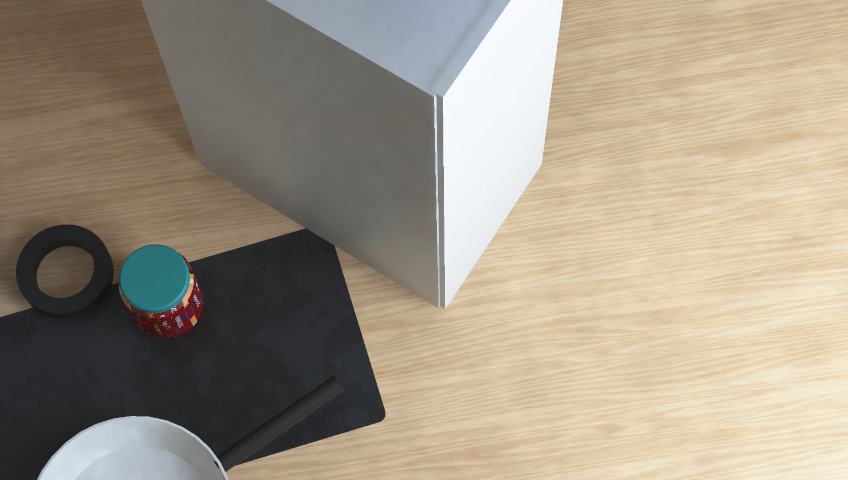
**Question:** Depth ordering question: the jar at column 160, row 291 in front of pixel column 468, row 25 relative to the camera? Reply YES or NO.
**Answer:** NO

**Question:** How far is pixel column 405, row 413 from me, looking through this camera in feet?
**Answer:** 6.7 ft

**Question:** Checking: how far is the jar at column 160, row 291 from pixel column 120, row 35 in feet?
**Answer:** 1.4 ft

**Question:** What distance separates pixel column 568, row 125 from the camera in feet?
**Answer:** 7.1 ft

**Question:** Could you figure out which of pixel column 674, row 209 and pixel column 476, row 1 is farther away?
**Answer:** Pixel column 674, row 209

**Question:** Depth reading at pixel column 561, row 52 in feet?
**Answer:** 7.2 ft

